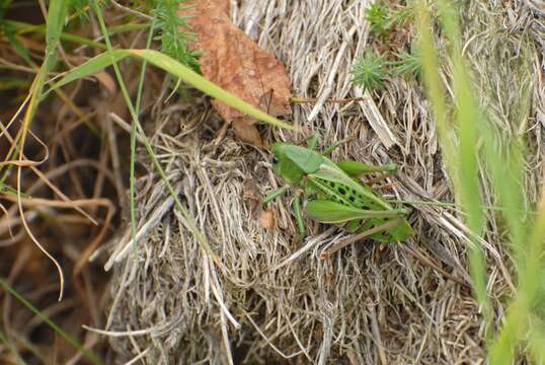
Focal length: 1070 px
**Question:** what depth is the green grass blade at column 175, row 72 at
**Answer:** 21.2 cm

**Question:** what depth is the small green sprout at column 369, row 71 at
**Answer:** 24.7 cm

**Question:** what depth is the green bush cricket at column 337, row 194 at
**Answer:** 23.9 cm

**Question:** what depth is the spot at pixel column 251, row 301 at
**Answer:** 25.7 cm

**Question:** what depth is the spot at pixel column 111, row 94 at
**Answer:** 29.3 cm

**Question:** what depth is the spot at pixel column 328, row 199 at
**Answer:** 24.2 cm

